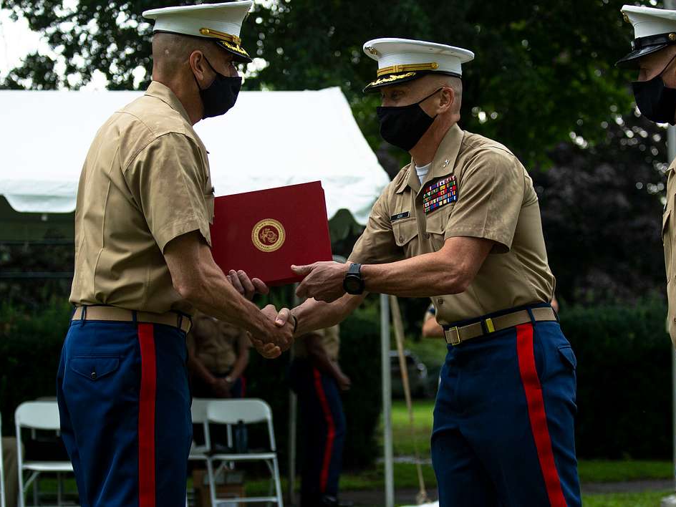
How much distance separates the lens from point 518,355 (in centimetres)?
360

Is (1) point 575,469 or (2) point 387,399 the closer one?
(1) point 575,469

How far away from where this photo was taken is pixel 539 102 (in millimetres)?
13451

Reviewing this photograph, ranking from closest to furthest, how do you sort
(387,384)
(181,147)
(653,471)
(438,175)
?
(181,147), (438,175), (387,384), (653,471)

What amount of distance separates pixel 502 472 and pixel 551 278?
78cm

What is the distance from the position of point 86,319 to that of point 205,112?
0.93m

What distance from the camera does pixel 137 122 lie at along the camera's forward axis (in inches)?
131

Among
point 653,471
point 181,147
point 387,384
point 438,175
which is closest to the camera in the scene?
point 181,147

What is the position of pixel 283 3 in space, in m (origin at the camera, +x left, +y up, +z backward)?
(0.61, 2.84, -10.97)

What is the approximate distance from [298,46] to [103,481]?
25.5ft

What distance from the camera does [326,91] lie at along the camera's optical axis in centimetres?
782

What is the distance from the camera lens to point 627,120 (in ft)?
79.2

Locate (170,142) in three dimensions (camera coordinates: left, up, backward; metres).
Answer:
(0.56, 0.37, -3.24)

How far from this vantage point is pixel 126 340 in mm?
3290

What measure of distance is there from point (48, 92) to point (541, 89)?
24.1ft

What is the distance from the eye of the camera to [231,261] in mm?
3778

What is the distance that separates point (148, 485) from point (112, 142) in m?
1.18

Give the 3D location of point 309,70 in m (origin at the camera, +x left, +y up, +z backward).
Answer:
(0.30, 1.95, -10.33)

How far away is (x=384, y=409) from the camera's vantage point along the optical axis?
733 cm

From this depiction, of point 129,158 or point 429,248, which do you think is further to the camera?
point 429,248

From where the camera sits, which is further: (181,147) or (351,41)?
(351,41)

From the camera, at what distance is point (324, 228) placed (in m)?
3.92

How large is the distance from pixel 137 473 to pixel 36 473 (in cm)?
396
